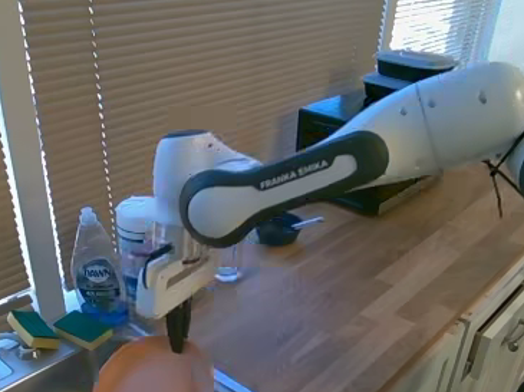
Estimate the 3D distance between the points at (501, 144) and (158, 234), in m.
0.459
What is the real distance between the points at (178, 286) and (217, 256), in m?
0.123
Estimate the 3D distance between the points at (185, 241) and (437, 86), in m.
0.380
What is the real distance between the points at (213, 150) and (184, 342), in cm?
32.2
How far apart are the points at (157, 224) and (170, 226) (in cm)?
2.2
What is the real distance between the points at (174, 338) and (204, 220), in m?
0.283
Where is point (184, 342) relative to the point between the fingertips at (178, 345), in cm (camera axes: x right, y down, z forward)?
1.0, -0.6, -0.7
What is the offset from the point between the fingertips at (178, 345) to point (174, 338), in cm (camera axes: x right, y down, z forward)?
-0.7, -1.4, -1.5
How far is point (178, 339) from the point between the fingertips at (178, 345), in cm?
2.2
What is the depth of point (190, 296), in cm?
92.6
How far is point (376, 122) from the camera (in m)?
0.674
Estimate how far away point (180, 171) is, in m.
0.803
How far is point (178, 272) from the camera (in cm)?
86.3
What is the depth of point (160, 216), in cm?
84.5
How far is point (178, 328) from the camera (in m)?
0.920
